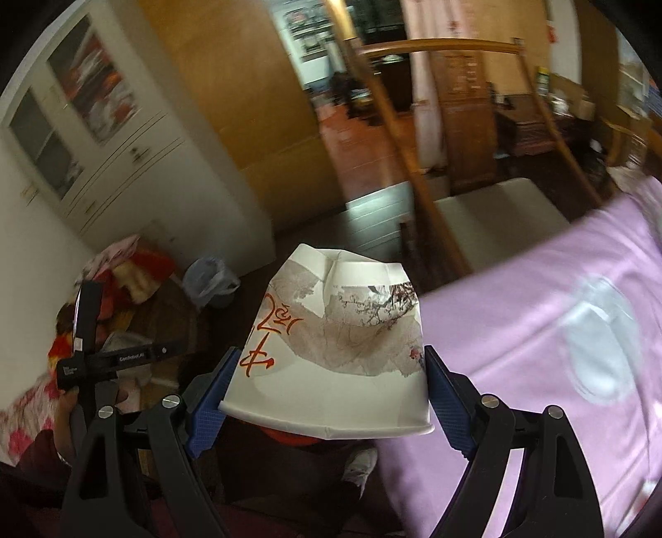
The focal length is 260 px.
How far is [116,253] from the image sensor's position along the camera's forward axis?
0.763m

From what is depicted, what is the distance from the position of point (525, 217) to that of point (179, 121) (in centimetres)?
120.3

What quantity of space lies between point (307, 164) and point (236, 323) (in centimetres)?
98.9

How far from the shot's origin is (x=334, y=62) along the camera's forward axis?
8.646 feet

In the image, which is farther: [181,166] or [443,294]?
[181,166]

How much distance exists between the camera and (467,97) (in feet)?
1.556

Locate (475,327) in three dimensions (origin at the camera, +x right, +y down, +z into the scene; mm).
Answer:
(140, 45, 220)

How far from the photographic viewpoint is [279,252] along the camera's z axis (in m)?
1.511

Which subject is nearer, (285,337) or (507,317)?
(285,337)

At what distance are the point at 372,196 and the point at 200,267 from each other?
1.141m

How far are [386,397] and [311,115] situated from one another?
4.736 ft

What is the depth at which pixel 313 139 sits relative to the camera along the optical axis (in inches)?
50.66

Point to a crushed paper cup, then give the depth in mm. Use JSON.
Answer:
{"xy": [339, 348], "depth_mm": 106}

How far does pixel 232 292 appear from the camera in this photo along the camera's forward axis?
134.6 cm

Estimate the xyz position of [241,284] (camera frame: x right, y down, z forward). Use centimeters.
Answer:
(-52.1, 1.4, 140.7)

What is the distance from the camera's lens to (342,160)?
2214mm

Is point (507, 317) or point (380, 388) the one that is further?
point (507, 317)

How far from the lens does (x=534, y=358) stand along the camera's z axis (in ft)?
0.611
